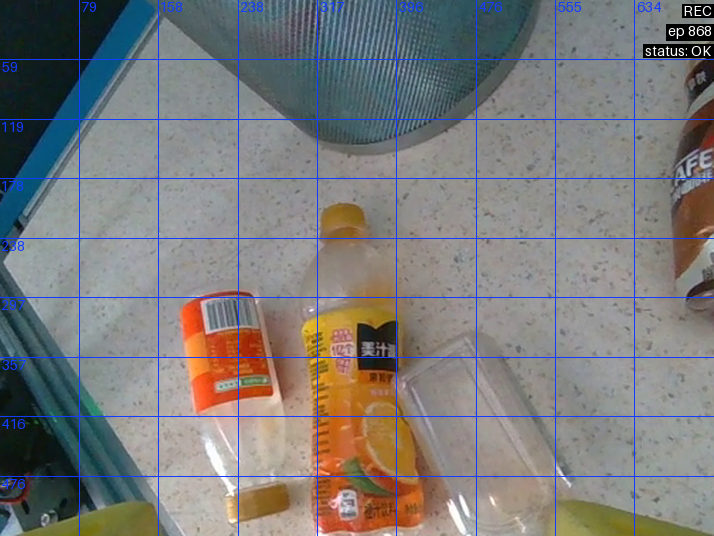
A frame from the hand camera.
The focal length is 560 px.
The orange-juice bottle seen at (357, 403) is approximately 0.054 metres in width.
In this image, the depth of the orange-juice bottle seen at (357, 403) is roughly 0.304 metres.
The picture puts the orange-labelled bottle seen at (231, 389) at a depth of 0.353 metres.
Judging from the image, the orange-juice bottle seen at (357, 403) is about 0.202 metres long.
